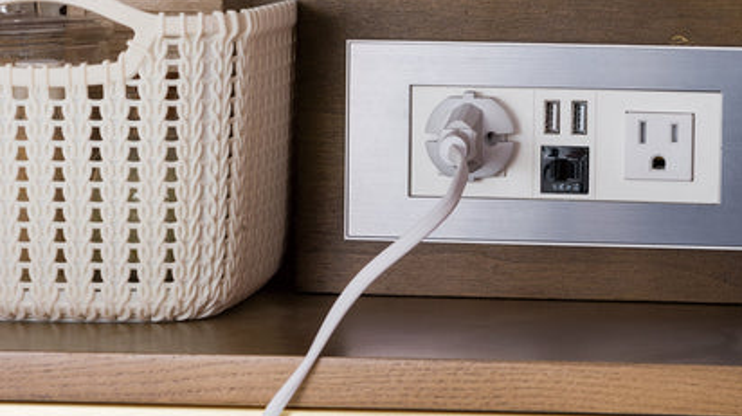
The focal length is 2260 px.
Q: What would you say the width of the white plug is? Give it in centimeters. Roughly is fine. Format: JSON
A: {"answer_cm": 4}
